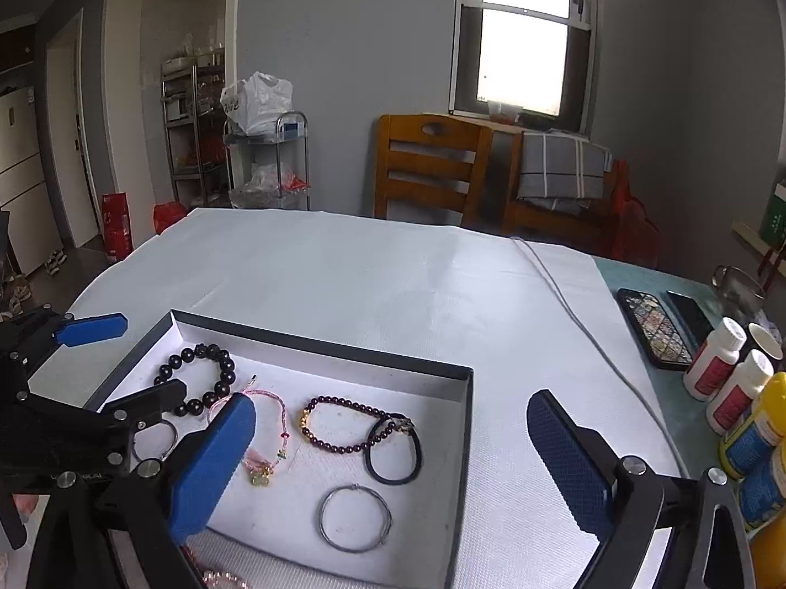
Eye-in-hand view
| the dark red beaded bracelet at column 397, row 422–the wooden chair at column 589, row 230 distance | 104.3 centimetres |
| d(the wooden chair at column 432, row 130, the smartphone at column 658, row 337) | 103.6 centimetres |
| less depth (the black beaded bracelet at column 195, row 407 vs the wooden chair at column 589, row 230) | the black beaded bracelet |
